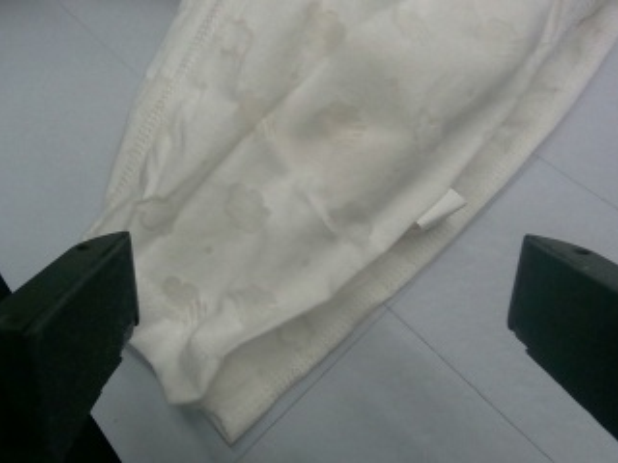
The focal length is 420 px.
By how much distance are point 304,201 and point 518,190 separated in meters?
0.093

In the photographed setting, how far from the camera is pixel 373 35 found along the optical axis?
14.2 cm

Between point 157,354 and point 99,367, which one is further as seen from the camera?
point 157,354

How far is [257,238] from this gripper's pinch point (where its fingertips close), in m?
0.038

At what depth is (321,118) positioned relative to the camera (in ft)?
0.473

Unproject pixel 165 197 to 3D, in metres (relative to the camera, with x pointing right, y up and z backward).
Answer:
(-0.048, 0.011, -0.138)

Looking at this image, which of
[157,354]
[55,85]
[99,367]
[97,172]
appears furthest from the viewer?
[55,85]

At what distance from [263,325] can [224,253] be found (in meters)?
0.030

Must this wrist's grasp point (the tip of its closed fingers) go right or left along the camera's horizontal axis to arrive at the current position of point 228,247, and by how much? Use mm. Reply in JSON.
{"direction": "left", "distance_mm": 30}

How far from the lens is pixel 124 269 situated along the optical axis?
8.6 centimetres

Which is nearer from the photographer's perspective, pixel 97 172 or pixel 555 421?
pixel 555 421

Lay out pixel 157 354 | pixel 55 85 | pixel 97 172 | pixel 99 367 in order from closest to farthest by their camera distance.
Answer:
pixel 99 367 → pixel 157 354 → pixel 97 172 → pixel 55 85

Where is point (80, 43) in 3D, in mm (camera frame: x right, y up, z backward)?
(-125, 103, -219)

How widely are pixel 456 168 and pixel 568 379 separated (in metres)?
0.091

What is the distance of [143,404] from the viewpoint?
0.146 metres

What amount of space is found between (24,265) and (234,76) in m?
0.124

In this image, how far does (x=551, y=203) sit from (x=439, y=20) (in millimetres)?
84

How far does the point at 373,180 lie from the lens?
0.142m

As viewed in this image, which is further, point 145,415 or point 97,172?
point 97,172

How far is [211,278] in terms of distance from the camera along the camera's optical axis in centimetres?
14.7

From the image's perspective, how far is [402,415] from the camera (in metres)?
0.146

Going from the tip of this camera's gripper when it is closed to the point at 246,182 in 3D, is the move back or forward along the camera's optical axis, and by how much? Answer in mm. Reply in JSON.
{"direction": "forward", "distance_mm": 32}

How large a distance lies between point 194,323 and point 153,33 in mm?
163

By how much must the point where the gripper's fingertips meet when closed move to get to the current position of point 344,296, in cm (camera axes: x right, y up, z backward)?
(1.1, -1.8, -4.6)

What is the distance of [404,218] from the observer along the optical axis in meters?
0.147

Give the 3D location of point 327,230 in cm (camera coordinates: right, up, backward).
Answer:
(0.6, 0.0, -14.1)

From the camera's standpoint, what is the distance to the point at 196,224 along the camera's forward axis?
5.68 inches
